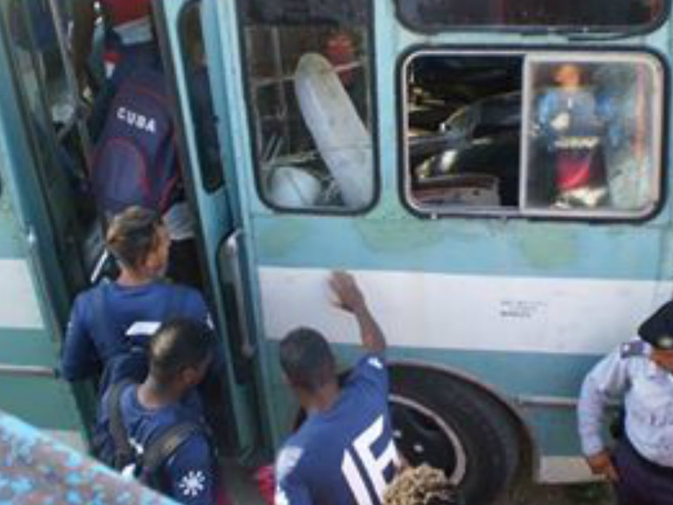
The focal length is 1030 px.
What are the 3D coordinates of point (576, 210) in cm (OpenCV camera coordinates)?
(90, -16, 382)

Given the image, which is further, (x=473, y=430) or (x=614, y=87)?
(x=473, y=430)

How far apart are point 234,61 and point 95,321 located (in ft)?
3.55

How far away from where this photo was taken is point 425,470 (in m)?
2.74

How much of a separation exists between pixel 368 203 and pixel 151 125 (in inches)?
37.7

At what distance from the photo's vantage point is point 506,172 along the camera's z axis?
12.9ft

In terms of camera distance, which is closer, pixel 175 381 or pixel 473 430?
pixel 175 381

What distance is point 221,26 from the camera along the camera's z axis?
3781 millimetres

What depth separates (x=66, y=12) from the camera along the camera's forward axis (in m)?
4.71

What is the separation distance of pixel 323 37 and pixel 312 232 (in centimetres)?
78

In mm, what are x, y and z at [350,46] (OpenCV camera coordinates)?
(51, -750, 3754)

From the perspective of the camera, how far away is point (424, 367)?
4.27m

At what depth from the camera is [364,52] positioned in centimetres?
373

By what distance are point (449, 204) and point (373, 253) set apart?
0.36 meters

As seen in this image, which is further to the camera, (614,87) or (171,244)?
(171,244)

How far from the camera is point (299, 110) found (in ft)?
12.9

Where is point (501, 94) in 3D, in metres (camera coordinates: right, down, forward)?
(0.63, -0.60, 3.88)

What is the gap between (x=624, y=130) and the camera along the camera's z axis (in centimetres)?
366

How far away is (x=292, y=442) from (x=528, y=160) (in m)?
1.39

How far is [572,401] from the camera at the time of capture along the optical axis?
4.23 m

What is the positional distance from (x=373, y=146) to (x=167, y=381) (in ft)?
3.95
